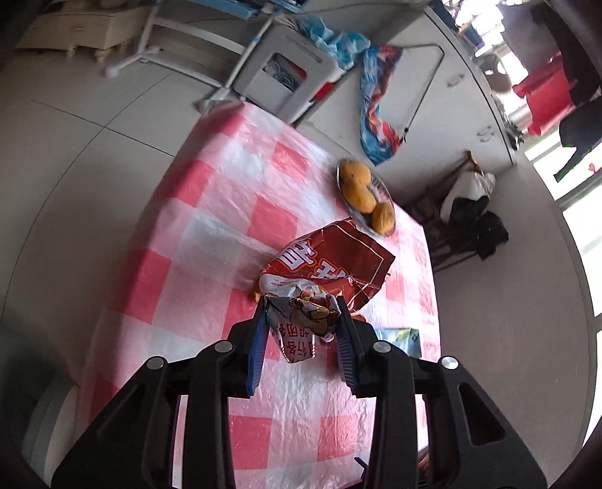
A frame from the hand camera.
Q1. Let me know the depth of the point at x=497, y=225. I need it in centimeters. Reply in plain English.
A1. It's 86.1 centimetres away.

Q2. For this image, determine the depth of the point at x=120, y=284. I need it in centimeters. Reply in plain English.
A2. Its depth is about 13.8 centimetres.

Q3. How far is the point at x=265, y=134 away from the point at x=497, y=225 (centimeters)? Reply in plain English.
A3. Best guess: 120.5 centimetres.

